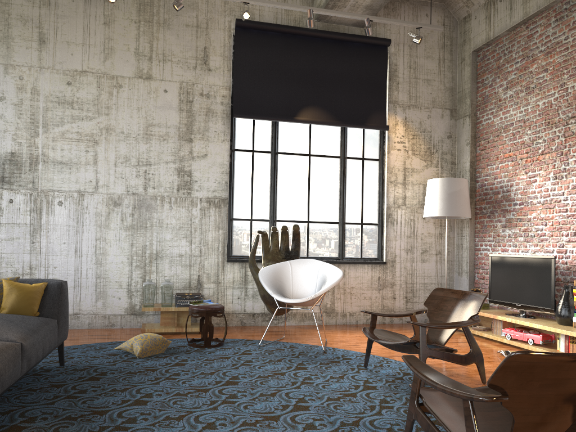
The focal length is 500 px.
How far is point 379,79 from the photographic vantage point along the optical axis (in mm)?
7909

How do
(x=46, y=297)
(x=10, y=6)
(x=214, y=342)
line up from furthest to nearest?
(x=10, y=6)
(x=214, y=342)
(x=46, y=297)

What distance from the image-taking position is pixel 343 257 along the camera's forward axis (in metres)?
7.81

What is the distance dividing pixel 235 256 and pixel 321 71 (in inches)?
123

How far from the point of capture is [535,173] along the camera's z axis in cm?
664

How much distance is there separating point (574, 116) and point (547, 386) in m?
5.03

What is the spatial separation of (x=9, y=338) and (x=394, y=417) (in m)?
2.69

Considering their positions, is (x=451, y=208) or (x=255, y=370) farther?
(x=451, y=208)

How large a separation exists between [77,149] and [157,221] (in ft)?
4.74

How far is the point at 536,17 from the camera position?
669 centimetres

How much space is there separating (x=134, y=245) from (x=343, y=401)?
421 centimetres

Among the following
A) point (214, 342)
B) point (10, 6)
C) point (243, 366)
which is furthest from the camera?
point (10, 6)

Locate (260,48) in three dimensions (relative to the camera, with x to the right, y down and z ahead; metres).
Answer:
(-0.41, -2.73, 7.43)

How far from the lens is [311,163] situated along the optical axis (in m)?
7.73

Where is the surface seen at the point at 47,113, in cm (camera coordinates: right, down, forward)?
(-324, -159, 672)

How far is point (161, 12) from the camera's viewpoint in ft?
23.4

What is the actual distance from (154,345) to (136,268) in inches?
78.0

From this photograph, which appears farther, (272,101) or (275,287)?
(272,101)

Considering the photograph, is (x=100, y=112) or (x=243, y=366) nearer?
(x=243, y=366)

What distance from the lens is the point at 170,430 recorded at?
3163mm

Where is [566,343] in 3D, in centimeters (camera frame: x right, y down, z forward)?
(307, 123, 550)

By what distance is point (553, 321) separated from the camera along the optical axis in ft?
19.7

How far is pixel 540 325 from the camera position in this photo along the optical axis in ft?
18.6
